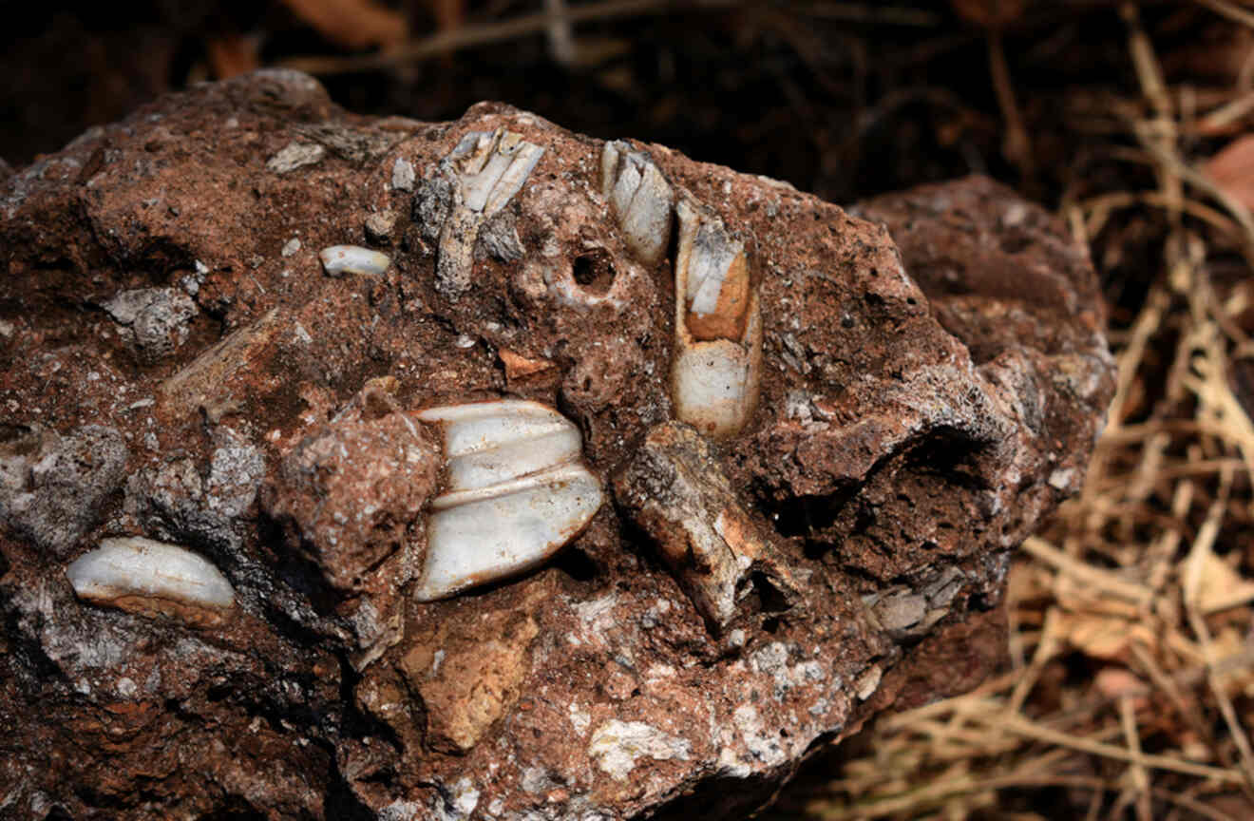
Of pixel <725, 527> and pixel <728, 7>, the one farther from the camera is pixel <728, 7>.
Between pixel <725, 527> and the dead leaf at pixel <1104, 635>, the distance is 6 inches.
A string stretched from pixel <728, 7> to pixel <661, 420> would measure 7 inches.
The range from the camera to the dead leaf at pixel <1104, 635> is 15 inches.
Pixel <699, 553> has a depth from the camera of 10 inches.
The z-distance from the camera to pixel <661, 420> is 10 inches.
